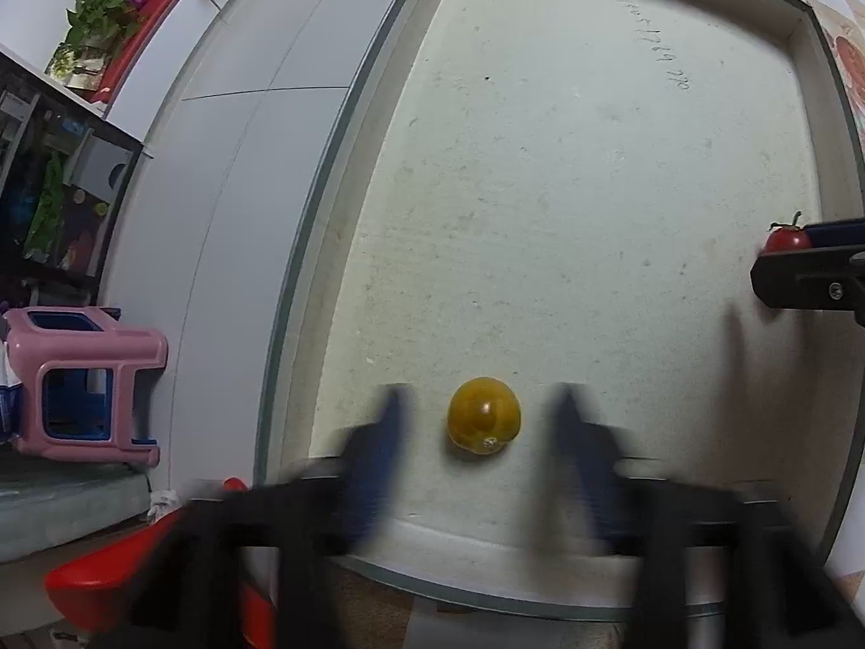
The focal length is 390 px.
Relative to the camera, the orange at x=483, y=421 sits at a depth of 4 inches.
